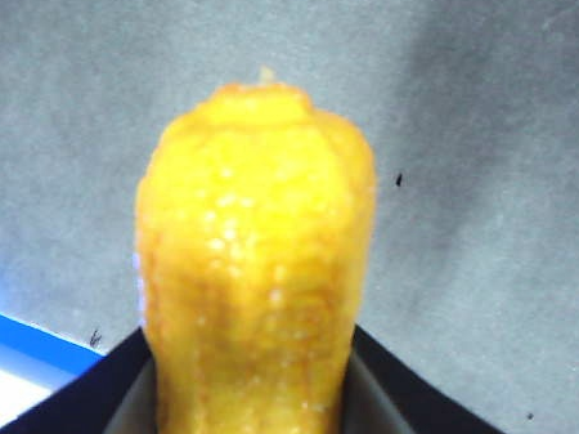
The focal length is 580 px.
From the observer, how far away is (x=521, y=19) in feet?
0.840

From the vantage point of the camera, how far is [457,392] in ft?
0.926

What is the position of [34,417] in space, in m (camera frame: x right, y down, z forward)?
(-0.037, 0.029, 0.082)

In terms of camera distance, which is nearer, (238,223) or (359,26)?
(238,223)

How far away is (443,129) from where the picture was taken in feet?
0.864

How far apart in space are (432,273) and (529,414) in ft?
0.272

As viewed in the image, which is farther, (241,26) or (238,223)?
(241,26)

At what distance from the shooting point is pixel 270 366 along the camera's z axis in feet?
0.324

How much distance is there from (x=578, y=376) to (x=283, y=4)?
8.58 inches

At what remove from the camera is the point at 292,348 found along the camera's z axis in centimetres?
9.9

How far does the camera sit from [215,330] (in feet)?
0.317

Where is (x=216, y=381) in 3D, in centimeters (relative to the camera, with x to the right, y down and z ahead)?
(-1.3, 2.8, 9.9)

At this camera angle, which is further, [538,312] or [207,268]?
[538,312]

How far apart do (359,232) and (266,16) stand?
0.588 feet

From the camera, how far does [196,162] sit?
9.5cm

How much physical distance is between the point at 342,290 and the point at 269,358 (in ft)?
0.058

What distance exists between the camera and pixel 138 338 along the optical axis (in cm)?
11.1

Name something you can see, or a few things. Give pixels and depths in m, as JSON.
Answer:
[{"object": "corn", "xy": [254, 231], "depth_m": 0.092}]
